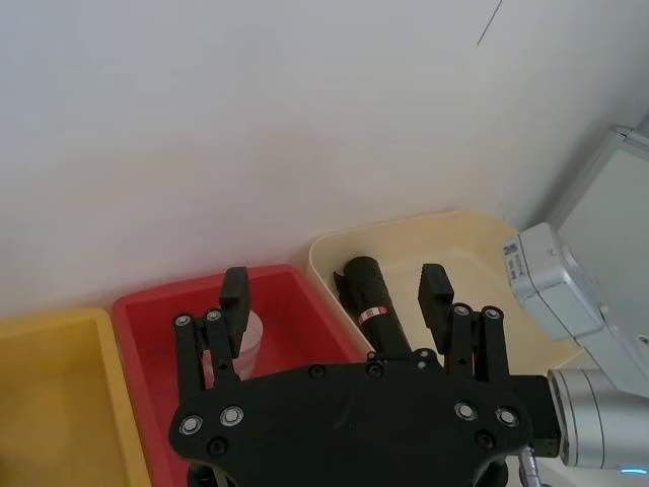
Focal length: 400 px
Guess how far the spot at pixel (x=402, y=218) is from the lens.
approximately 580 mm
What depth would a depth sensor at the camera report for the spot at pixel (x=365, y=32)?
approximately 339 mm
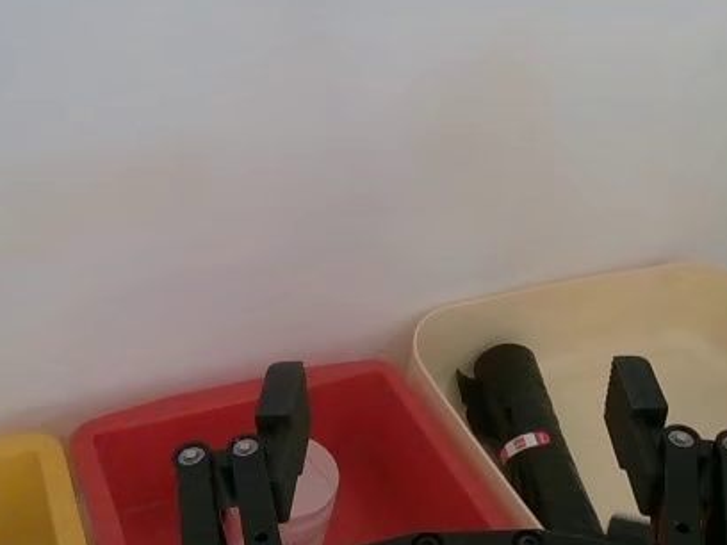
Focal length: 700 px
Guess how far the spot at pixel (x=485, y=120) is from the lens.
approximately 404 mm
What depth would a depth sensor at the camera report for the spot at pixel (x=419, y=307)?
approximately 474 mm
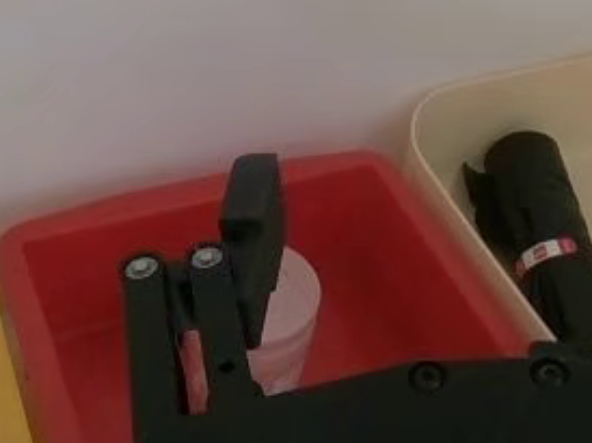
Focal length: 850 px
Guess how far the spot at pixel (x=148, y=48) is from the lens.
approximately 357 mm
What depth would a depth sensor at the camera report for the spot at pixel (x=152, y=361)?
approximately 141 mm
